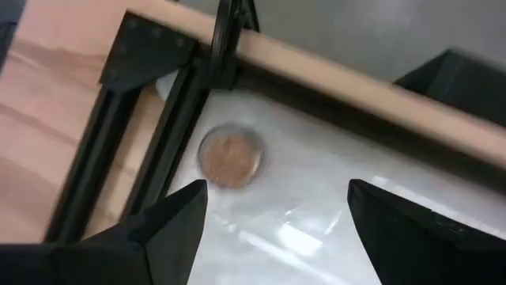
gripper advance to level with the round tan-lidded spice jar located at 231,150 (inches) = 1.3
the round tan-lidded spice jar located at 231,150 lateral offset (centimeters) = left 2.3
